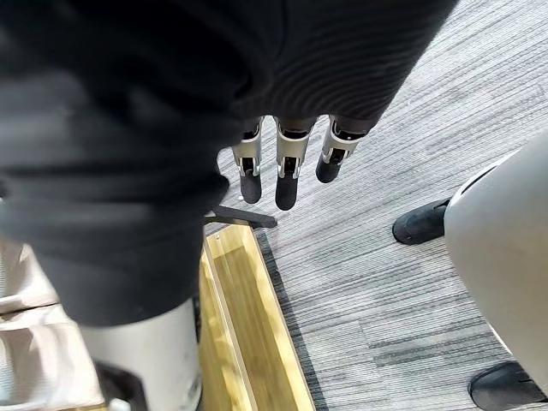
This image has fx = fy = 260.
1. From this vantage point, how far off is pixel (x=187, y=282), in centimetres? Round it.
7 centimetres
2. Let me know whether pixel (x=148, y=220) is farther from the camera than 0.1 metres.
no
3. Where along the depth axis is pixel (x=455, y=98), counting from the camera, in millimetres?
481 millimetres
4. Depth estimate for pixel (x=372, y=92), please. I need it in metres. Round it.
0.08 metres
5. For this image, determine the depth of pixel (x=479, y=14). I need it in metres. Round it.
0.47 metres
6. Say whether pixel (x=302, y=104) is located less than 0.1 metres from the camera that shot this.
yes
